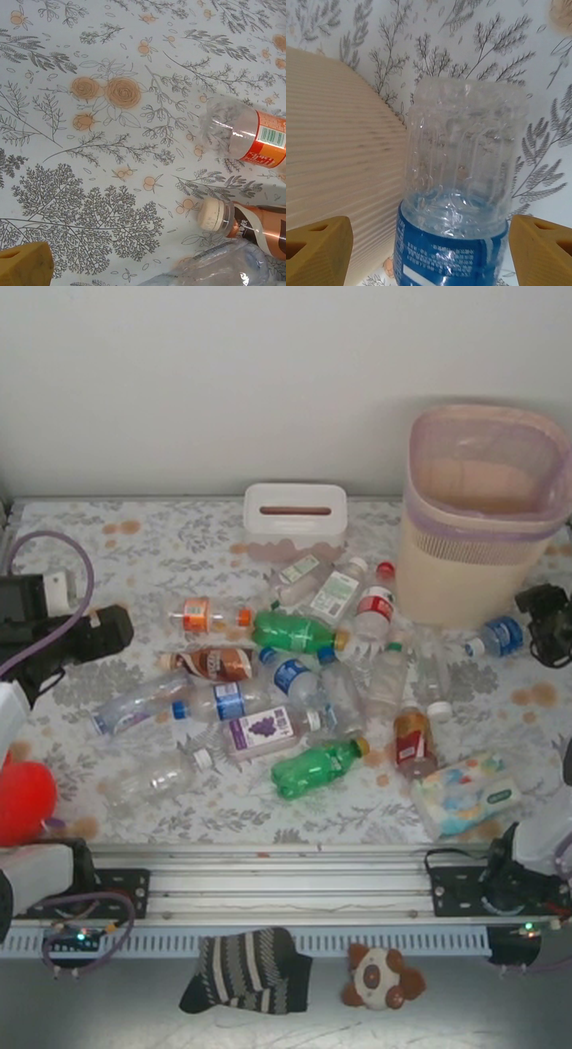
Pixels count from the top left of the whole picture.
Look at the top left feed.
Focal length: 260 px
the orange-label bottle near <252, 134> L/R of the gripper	right
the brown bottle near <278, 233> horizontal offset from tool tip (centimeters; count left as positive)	-10.0
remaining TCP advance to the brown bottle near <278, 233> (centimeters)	12.2
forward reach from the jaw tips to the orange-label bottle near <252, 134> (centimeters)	17.4
